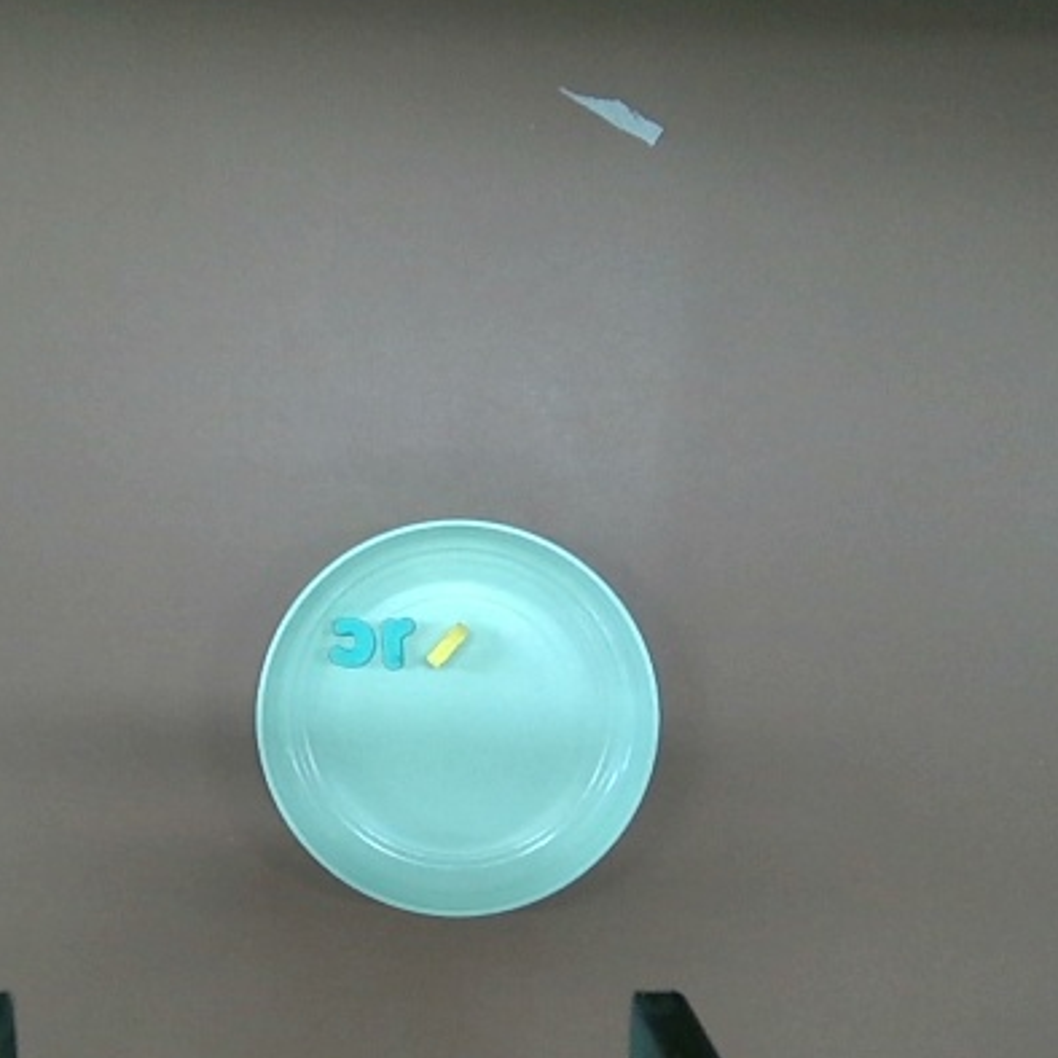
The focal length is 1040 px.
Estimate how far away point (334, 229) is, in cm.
52.2
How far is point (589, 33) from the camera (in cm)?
51.1
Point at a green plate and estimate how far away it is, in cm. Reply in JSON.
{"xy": [465, 785], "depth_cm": 53.3}
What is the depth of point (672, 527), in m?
0.527
